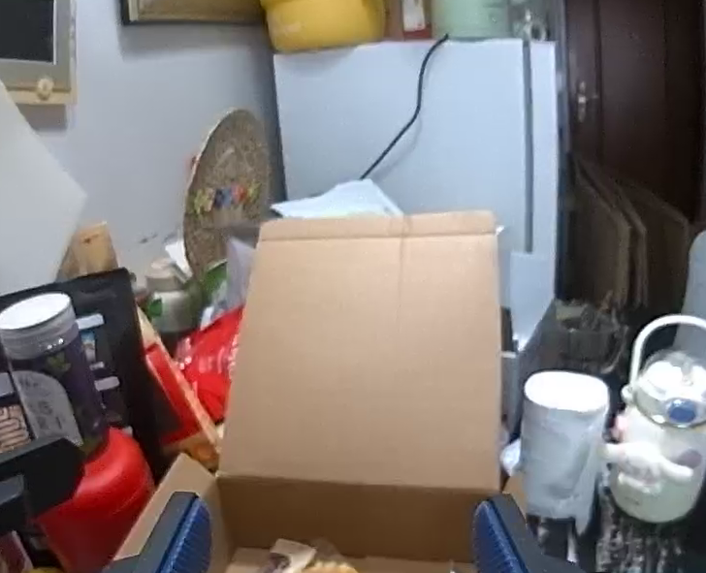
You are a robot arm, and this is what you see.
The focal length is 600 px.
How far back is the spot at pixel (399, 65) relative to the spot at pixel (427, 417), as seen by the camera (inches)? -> 20.9
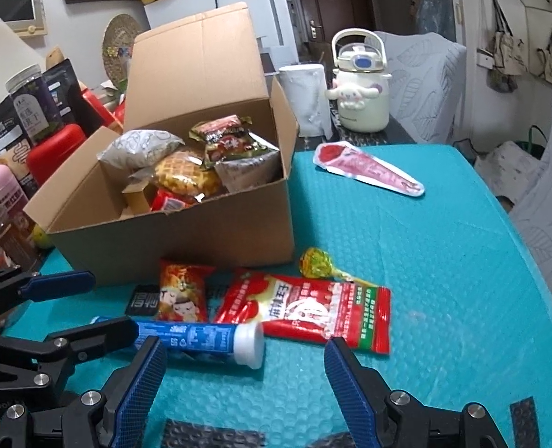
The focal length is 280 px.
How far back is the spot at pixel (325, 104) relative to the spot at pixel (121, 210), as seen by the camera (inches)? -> 3.9
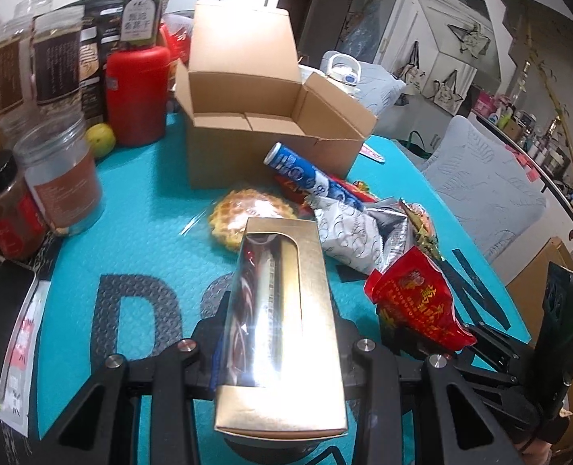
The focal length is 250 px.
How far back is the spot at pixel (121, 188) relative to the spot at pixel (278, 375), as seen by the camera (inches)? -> 7.5
